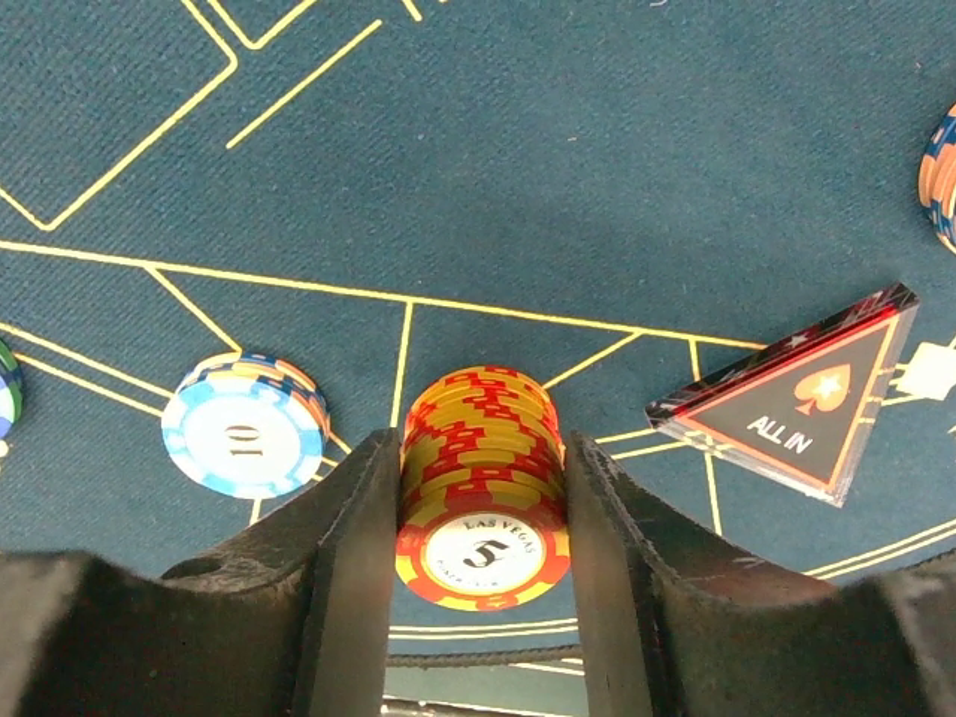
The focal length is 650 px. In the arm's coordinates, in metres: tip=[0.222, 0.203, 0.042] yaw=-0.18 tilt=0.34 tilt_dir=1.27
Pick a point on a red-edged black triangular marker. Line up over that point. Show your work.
Red-edged black triangular marker: pixel (778, 411)
Spot straight below the gripper: (481, 482)
Error right in the picture ≈ 0.080 m
Error up in the picture ≈ 0.002 m
Picture right, in the arm's axes = (cos(yaw), sin(yaw)) = (cos(-0.18), sin(-0.18)) = (0.984, -0.179)
Picture up, in the arm's axes = (-sin(yaw), cos(yaw)) = (0.179, 0.984)
Move = error right × picture right + error up × picture up = 0.080 × (0.984, -0.179) + 0.002 × (0.179, 0.984) = (0.079, -0.012) m
New position = tip + move = (0.222, 0.203) + (0.079, -0.012) = (0.301, 0.191) m
Length of the move = √(0.079² + (-0.012)²) = 0.080 m
Lined up already (within 0.02 m)? 0.080 ≥ 0.02, so no
